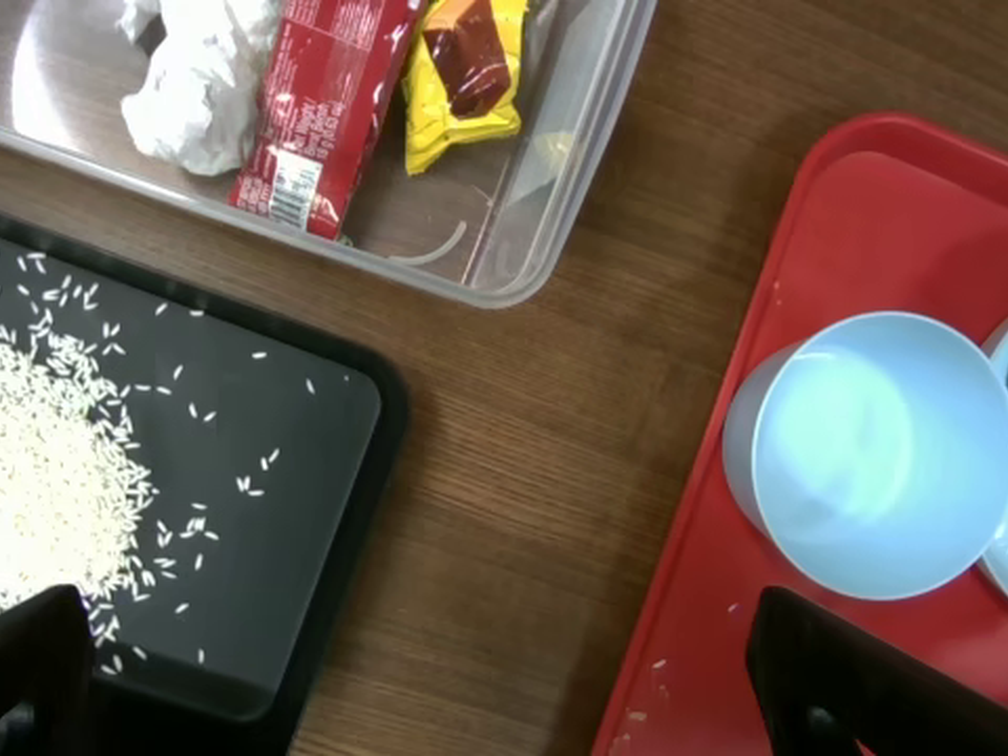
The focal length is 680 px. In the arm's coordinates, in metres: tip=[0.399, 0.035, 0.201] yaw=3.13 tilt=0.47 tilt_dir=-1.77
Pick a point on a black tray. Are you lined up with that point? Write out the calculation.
Black tray: at (221, 706)
Spot straight below the gripper: (380, 457)
Error right in the picture ≈ -0.069 m
Error up in the picture ≈ -0.109 m
Picture right, in the arm's axes = (cos(yaw), sin(yaw)) = (cos(3.13), sin(3.13)) = (-1.000, 0.012)
Picture up, in the arm's axes = (-sin(yaw), cos(yaw)) = (-0.012, -1.000)
Move = error right · picture right + error up · picture up = -0.069 · (-1.000, 0.012) + (-0.109) · (-0.012, -1.000) = (0.070, 0.108) m
Goal = tip + move = (0.399, 0.035) + (0.070, 0.108) = (0.469, 0.143) m
Distance to move = √(0.070² + 0.108²) = 0.129 m
Lined up (within 0.02 m)? 0.129 ≥ 0.02, so no
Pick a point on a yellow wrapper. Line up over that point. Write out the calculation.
Yellow wrapper: at (435, 129)
Spot straight below the gripper: (380, 457)
Error right in the picture ≈ 0.021 m
Error up in the picture ≈ 0.137 m
Picture right, in the arm's axes = (cos(yaw), sin(yaw)) = (cos(3.13), sin(3.13)) = (-1.000, 0.012)
Picture up, in the arm's axes = (-sin(yaw), cos(yaw)) = (-0.012, -1.000)
Move = error right · picture right + error up · picture up = 0.021 · (-1.000, 0.012) + 0.137 · (-0.012, -1.000) = (-0.023, -0.137) m
Goal = tip + move = (0.399, 0.035) + (-0.023, -0.137) = (0.376, -0.102) m
Distance to move = √((-0.023)² + (-0.137)²) = 0.139 m
Lined up already (within 0.02 m)? 0.139 ≥ 0.02, so no
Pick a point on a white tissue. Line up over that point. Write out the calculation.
White tissue: at (187, 114)
Spot straight below the gripper: (380, 457)
Error right in the picture ≈ -0.069 m
Error up in the picture ≈ 0.126 m
Picture right, in the arm's axes = (cos(yaw), sin(yaw)) = (cos(3.13), sin(3.13)) = (-1.000, 0.012)
Picture up, in the arm's axes = (-sin(yaw), cos(yaw)) = (-0.012, -1.000)
Move = error right · picture right + error up · picture up = -0.069 · (-1.000, 0.012) + 0.126 · (-0.012, -1.000) = (0.067, -0.127) m
Goal = tip + move = (0.399, 0.035) + (0.067, -0.127) = (0.466, -0.092) m
Distance to move = √(0.067² + (-0.127)²) = 0.144 m
Lined up already (within 0.02 m)? 0.144 ≥ 0.02, so no
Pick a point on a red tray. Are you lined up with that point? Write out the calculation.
Red tray: at (931, 229)
Spot straight below the gripper: (380, 457)
Error right in the picture ≈ 0.266 m
Error up in the picture ≈ 0.109 m
Picture right, in the arm's axes = (cos(yaw), sin(yaw)) = (cos(3.13), sin(3.13)) = (-1.000, 0.012)
Picture up, in the arm's axes = (-sin(yaw), cos(yaw)) = (-0.012, -1.000)
Move = error right · picture right + error up · picture up = 0.266 · (-1.000, 0.012) + 0.109 · (-0.012, -1.000) = (-0.267, -0.106) m
Goal = tip + move = (0.399, 0.035) + (-0.267, -0.106) = (0.132, -0.071) m
Distance to move = √((-0.267)² + (-0.106)²) = 0.287 m
Lined up (within 0.02 m)? 0.287 ≥ 0.02, so no
